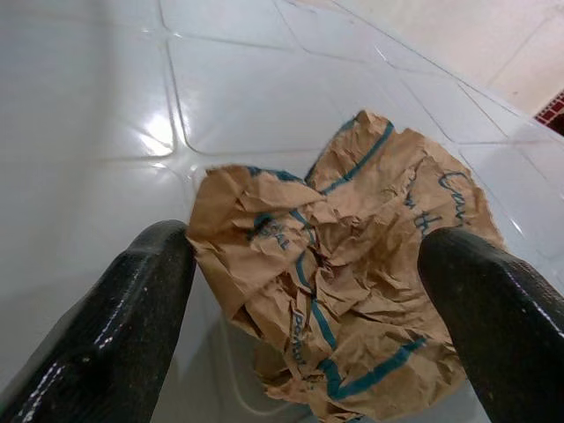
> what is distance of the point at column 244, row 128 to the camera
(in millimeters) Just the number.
184
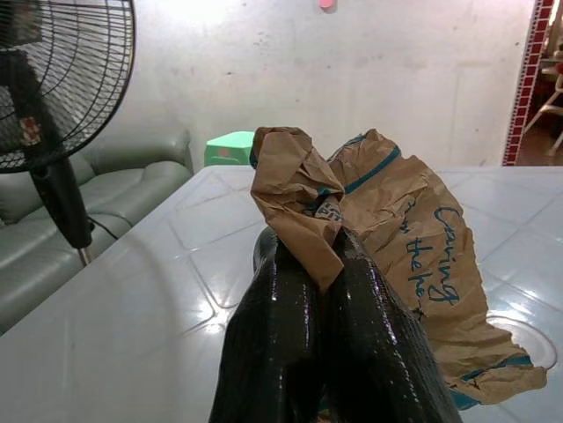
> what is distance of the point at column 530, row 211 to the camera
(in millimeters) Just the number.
423
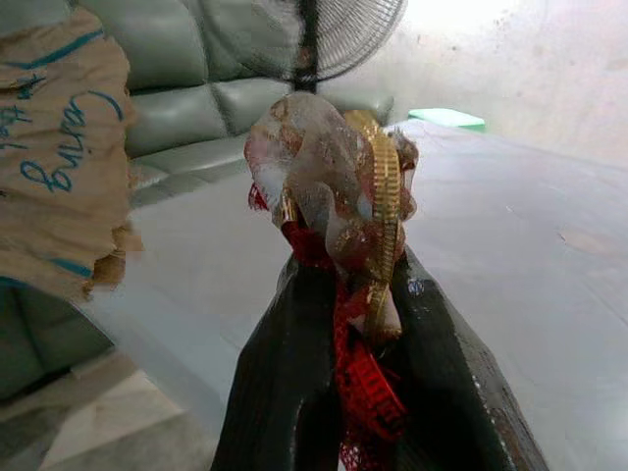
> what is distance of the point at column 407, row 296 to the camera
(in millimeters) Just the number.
65
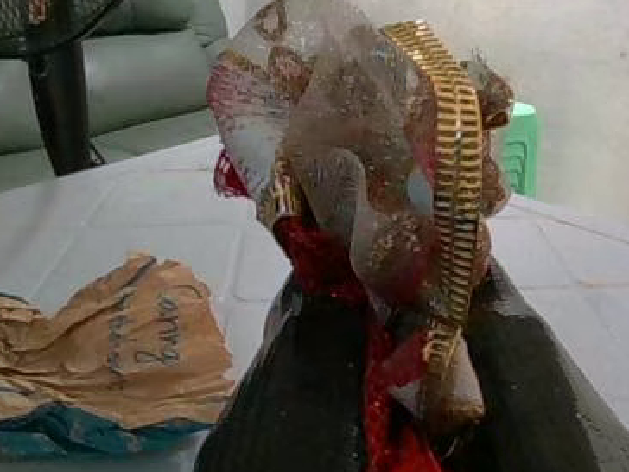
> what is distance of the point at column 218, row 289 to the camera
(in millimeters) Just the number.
407
